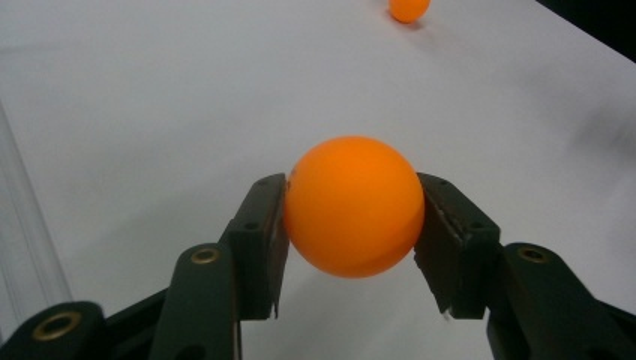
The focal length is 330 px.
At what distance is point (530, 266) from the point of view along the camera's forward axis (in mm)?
63

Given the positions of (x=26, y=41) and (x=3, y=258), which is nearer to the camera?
(x=3, y=258)

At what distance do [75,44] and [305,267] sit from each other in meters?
0.207

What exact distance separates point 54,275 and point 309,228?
12.7 cm

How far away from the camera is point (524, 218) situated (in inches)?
8.74

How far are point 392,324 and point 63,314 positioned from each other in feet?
0.463

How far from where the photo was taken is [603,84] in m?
0.363

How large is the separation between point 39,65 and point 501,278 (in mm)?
258

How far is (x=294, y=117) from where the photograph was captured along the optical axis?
222mm

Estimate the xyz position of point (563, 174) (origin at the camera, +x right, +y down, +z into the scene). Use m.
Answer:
(0.196, -0.004, 0.258)

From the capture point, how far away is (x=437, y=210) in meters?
0.080

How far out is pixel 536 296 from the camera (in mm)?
55

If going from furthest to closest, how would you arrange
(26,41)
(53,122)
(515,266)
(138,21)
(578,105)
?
(578,105) > (138,21) > (26,41) > (53,122) > (515,266)

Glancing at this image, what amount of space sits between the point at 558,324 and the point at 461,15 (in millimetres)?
408

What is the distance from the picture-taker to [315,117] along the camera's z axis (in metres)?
0.227

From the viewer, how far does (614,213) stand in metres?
0.247

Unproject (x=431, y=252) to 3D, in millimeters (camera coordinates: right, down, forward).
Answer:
(29, 19, 83)

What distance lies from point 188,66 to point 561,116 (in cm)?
33.1

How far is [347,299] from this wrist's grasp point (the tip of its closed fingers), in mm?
71

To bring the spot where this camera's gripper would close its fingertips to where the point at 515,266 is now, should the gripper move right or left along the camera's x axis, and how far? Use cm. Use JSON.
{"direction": "right", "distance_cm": 2.9}

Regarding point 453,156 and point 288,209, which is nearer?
point 288,209

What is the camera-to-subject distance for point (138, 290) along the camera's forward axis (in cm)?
14.2

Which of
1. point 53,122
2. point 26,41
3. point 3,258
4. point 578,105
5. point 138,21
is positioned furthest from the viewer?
point 578,105

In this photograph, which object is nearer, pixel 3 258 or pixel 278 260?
pixel 278 260

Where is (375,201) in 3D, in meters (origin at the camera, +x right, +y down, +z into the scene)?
(0.012, 0.005, 0.071)

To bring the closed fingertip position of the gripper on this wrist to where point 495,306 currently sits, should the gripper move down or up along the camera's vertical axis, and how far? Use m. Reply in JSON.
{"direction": "down", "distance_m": 0.020}

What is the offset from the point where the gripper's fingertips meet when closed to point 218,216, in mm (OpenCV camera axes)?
(-62, 12, 57)
